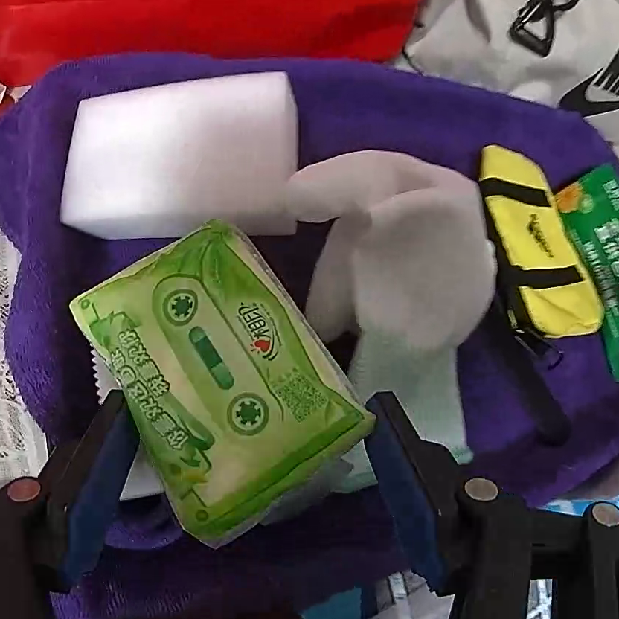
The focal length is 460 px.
With the yellow pouch as the reference, the green tissue pack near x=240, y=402 lies to the left in the picture.
The white foam block near x=161, y=161 is the target; the vertical direction the yellow pouch needs to travel in the image is up.
Since the white foam block near x=161, y=161 won't move, the yellow pouch must go to the left in the image to meet it.
Distance to the camera of the yellow pouch, compared with the green tissue pack: farther.
